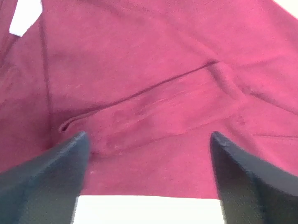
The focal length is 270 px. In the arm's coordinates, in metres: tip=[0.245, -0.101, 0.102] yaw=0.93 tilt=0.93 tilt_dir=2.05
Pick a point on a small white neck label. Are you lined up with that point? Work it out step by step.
Small white neck label: at (25, 10)
Where the gripper would land if lowered straight down: (98, 121)
Gap right in the picture: about -0.053 m
Gap up in the picture: about 0.084 m
Picture right, in the arm's axes = (cos(yaw), sin(yaw)) = (cos(0.93), sin(0.93)) = (0.598, 0.802)
Picture up, in the arm's axes = (-sin(yaw), cos(yaw)) = (-0.802, 0.598)
Move = gap right * picture right + gap up * picture up = -0.053 * (0.598, 0.802) + 0.084 * (-0.802, 0.598) = (-0.099, 0.008) m
Target = tip + move = (0.245, -0.101) + (-0.099, 0.008) = (0.146, -0.093) m
Length of the move = sqrt((-0.099)^2 + 0.008^2) = 0.099 m
Lined up (within 0.02 m)? 0.099 >= 0.02, so no
